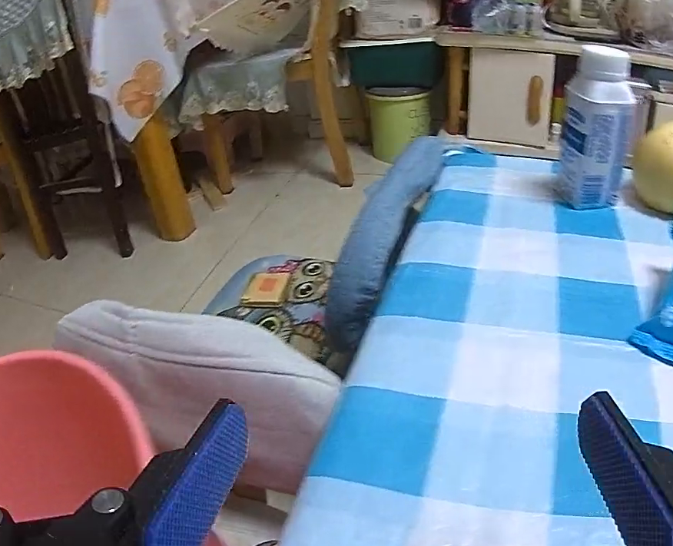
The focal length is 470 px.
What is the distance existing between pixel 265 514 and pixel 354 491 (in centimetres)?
23.6

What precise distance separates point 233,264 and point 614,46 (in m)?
1.205

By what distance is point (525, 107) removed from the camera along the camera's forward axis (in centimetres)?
123.1

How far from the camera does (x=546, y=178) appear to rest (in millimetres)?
407

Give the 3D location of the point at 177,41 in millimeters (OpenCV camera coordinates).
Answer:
(-418, -569, 1035)

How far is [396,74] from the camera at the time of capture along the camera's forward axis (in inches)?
54.91

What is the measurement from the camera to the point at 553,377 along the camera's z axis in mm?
223

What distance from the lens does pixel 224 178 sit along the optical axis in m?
1.538

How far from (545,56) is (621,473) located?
1.335m

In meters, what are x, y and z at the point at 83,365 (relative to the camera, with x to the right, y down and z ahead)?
(-0.121, 0.043, 0.197)

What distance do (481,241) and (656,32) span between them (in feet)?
3.877

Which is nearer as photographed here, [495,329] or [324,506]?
[324,506]

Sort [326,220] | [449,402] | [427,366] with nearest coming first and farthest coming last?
[449,402]
[427,366]
[326,220]

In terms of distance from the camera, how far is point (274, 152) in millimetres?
1768

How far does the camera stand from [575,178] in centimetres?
34.8

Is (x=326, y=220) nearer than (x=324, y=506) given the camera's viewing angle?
No

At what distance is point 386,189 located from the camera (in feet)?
1.256

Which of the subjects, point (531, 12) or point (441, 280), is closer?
point (441, 280)

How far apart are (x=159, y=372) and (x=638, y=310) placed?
0.996 ft

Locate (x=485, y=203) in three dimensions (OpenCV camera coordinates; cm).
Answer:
(12.4, -5.9, 38.1)

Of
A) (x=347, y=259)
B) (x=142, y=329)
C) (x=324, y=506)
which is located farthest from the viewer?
(x=347, y=259)

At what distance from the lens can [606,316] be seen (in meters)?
0.252

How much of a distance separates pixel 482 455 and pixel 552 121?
4.384 feet
